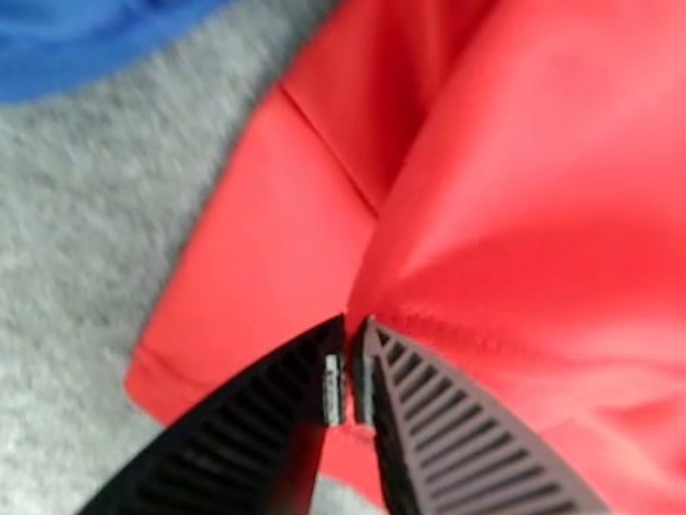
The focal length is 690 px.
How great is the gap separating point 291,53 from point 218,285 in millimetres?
63

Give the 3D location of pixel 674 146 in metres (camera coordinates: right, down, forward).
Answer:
(0.071, -0.024, 0.145)

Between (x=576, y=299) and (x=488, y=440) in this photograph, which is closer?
(x=488, y=440)

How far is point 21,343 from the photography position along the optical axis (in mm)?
188

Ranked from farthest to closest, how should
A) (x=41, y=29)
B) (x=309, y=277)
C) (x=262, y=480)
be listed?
1. (x=309, y=277)
2. (x=41, y=29)
3. (x=262, y=480)

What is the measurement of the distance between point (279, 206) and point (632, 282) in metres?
0.08

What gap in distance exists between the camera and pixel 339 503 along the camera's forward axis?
217 millimetres

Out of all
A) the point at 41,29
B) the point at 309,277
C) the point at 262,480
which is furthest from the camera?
the point at 309,277

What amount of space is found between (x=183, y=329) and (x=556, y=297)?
9.4 centimetres

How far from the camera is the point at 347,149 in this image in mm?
147

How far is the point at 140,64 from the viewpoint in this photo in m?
0.14

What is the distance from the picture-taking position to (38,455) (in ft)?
0.71

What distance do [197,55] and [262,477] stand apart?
0.281 feet

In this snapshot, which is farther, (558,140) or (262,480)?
(558,140)

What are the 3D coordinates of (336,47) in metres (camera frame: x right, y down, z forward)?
(-0.001, -0.042, 0.136)

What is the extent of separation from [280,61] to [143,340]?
3.42 inches

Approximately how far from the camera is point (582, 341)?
16.0cm

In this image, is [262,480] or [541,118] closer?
[262,480]

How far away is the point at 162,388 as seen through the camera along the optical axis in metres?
0.20

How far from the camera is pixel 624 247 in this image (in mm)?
155

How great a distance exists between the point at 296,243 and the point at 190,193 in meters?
0.03

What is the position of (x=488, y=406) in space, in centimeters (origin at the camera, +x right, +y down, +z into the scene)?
(2.1, 2.2, 10.2)

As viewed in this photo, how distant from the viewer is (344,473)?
20.5cm
